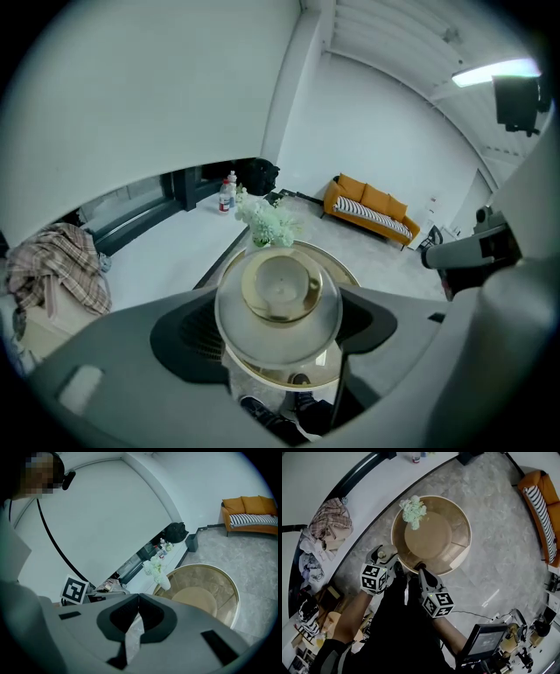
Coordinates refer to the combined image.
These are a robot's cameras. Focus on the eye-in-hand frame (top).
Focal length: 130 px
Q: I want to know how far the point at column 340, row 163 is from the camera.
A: ~7 feet
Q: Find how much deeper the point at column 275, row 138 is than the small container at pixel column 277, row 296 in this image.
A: ~4 feet
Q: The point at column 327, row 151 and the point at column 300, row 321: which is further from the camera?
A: The point at column 327, row 151
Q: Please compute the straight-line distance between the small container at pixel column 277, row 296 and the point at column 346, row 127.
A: ~9 feet
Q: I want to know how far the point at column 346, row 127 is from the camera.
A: ~6 feet
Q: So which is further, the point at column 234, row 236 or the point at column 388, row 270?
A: The point at column 388, row 270
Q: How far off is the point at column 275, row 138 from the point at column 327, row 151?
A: ~4 feet
